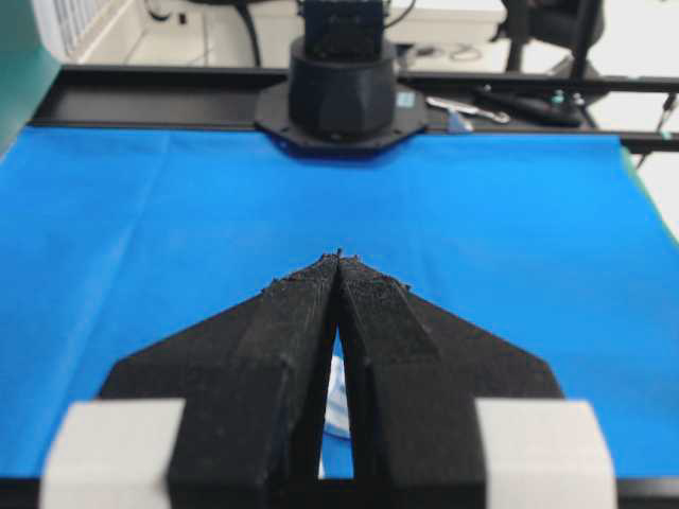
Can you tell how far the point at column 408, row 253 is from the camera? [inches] 24.1 in
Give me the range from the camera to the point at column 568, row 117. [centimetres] 85.5 cm
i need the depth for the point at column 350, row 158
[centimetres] 75.4 cm
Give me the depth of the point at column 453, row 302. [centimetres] 55.6 cm
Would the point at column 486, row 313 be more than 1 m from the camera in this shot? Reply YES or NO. NO
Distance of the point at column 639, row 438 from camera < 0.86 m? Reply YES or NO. YES
